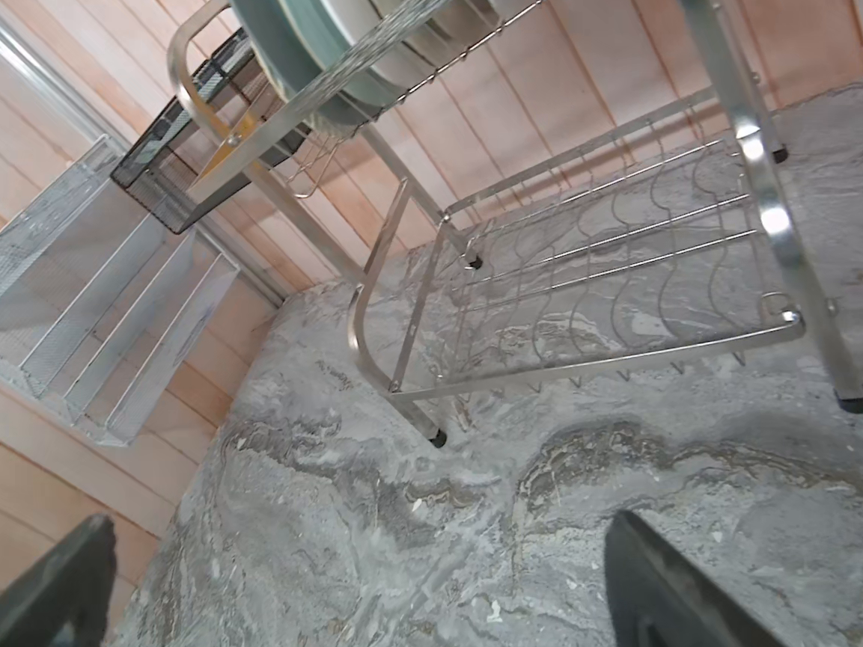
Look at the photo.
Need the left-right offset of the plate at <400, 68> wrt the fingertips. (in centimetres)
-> Right 1.9 centimetres.
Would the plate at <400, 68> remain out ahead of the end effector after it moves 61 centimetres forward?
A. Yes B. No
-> B. No
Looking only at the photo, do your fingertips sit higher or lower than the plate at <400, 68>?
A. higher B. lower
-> B. lower
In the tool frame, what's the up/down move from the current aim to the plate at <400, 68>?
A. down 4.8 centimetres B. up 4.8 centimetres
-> B. up 4.8 centimetres
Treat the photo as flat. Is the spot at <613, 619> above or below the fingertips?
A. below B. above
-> A. below
